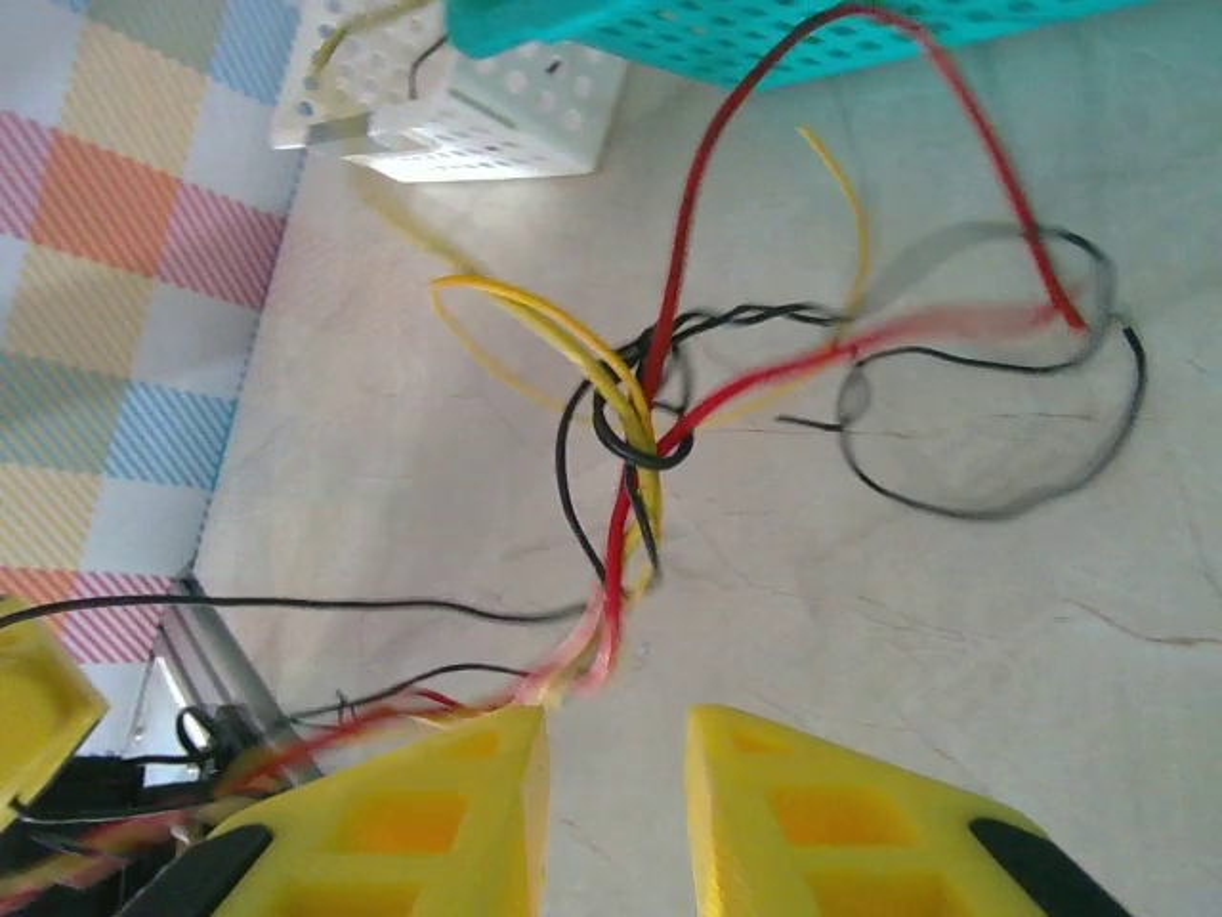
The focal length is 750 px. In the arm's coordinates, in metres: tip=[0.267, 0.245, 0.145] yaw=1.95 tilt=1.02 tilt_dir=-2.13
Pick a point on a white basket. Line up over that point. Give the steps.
White basket: pixel (524, 113)
Going straight down, the gripper lands at: (990, 713)
Gap right in the picture ≈ -0.121 m
Gap up in the picture ≈ 0.225 m
Picture right, in the arm's axes = (cos(yaw), sin(yaw)) = (cos(1.95), sin(1.95)) = (-0.370, 0.929)
Picture up, in the arm's axes = (-sin(yaw), cos(yaw)) = (-0.929, -0.370)
Move = gap right * picture right + gap up * picture up = -0.121 * (-0.370, 0.929) + 0.225 * (-0.929, -0.370) = (-0.164, -0.196) m
New position = tip + move = (0.267, 0.245) + (-0.164, -0.196) = (0.103, 0.049) m
Distance to move = sqrt((-0.164)^2 + (-0.196)^2) = 0.256 m
Lined up before moving (within 0.02 m)? 0.256 >= 0.02, so no
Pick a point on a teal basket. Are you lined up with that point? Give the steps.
Teal basket: pixel (701, 39)
Going straight down, the gripper lands at: (990, 713)
Gap right in the picture ≈ -0.029 m
Gap up in the picture ≈ 0.188 m
Picture right, in the arm's axes = (cos(yaw), sin(yaw)) = (cos(1.95), sin(1.95)) = (-0.370, 0.929)
Picture up, in the arm's axes = (-sin(yaw), cos(yaw)) = (-0.929, -0.370)
Move = gap right * picture right + gap up * picture up = -0.029 * (-0.370, 0.929) + 0.188 * (-0.929, -0.370) = (-0.164, -0.097) m
New position = tip + move = (0.267, 0.245) + (-0.164, -0.097) = (0.103, 0.148) m
Distance to move = sqrt((-0.164)^2 + (-0.097)^2) = 0.191 m
Lined up (within 0.02 m)? 0.191 >= 0.02, so no
